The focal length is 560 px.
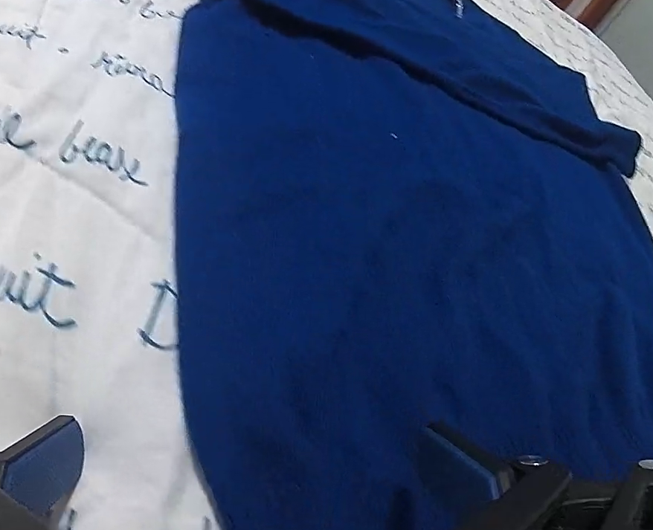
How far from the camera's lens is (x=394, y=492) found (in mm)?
162

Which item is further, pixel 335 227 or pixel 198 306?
pixel 335 227

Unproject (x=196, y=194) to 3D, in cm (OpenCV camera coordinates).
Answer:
(-4.7, -2.6, 19.7)

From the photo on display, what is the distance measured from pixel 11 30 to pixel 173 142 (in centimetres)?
10.0

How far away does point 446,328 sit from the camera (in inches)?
8.50

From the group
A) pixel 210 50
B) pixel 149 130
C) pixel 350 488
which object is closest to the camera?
pixel 350 488

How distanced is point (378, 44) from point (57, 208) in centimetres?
23.4

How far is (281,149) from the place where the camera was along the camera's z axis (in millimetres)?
231

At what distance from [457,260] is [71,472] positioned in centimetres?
18.4

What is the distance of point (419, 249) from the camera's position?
0.772ft

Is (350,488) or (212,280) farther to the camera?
(212,280)

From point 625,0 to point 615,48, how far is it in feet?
0.60

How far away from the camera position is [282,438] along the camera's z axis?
6.11 inches

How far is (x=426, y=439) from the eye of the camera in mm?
130

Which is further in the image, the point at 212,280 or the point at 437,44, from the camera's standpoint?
the point at 437,44

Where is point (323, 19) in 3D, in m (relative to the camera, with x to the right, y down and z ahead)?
(0.001, -0.149, 0.315)

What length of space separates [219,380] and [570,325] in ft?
0.63

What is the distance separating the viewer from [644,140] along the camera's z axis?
604 mm

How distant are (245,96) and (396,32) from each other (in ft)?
0.54

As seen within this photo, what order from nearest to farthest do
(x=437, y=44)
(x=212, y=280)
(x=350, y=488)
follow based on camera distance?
(x=350, y=488) < (x=212, y=280) < (x=437, y=44)

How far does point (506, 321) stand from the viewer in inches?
9.40

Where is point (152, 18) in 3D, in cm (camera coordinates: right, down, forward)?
(-8.8, -13.1, 26.1)

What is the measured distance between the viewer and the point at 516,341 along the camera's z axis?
0.769 ft
